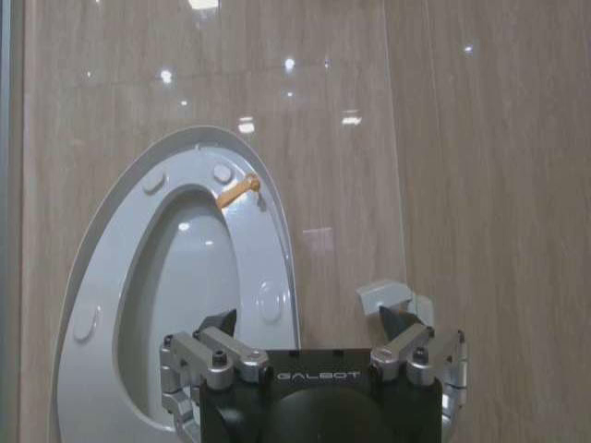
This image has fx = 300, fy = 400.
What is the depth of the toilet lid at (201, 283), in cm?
50.2
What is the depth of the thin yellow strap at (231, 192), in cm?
51.1
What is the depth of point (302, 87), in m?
0.861
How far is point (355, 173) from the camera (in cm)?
83.6
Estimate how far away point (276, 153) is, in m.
0.843
